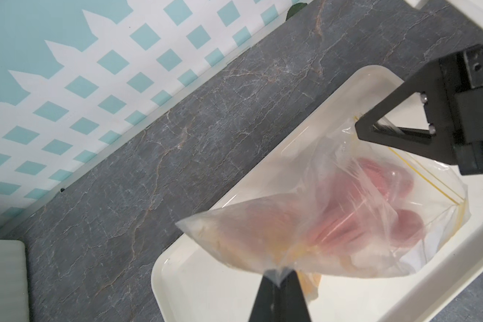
Q1. vertical offset of the white tray at (227,314) from the tool axis in the gripper frame? Answer in inches. Just the number. Count up as positive.
A1. -8.3

Q2. For alignment with the white tray at (227,314), is a rightward move of the end effector required? Reply YES or NO.
A2. NO

Q3. How far past the fingertips, in the pointing direction, is the white tray at (227,314)? Answer in inches. Just the number.
A3. 4.6

